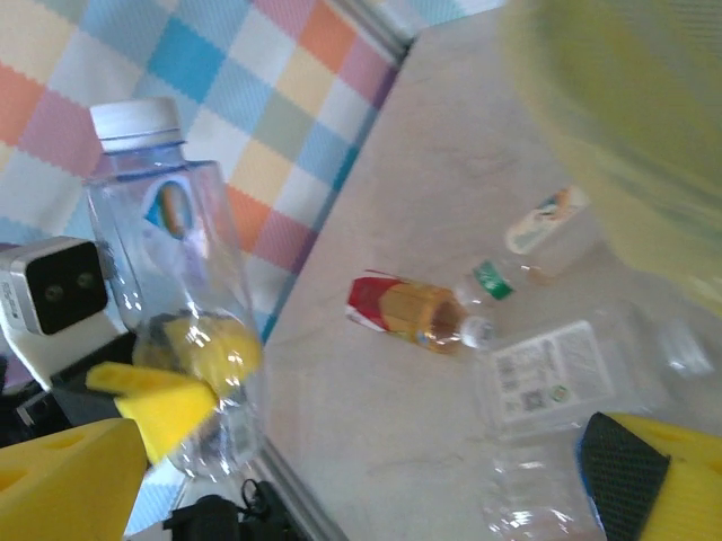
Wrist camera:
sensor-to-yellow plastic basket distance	18.7 centimetres.
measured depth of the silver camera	21.4 centimetres.
